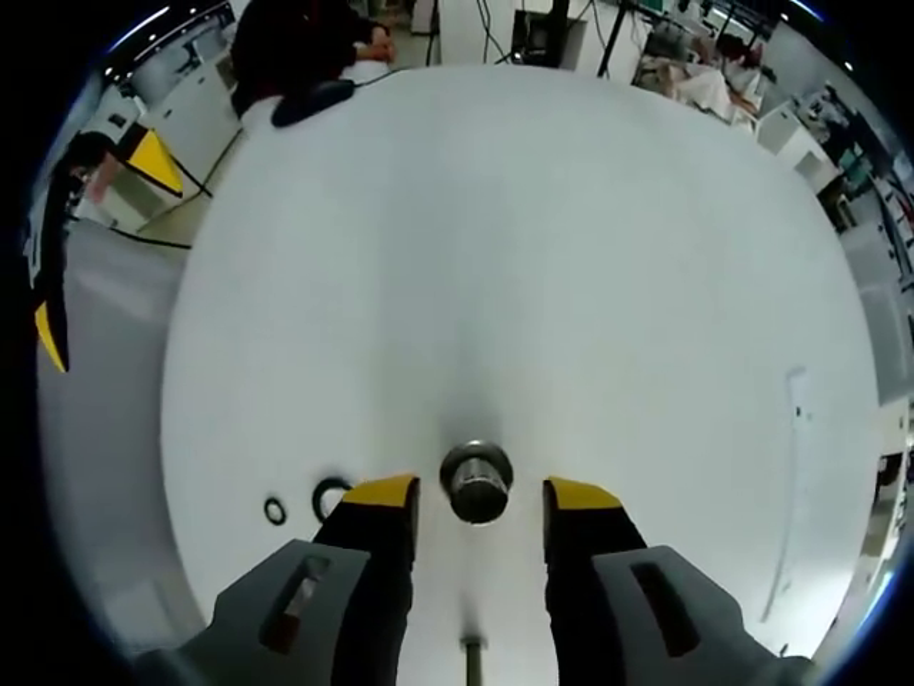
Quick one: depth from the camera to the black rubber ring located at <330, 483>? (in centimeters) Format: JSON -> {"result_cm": 14.8}
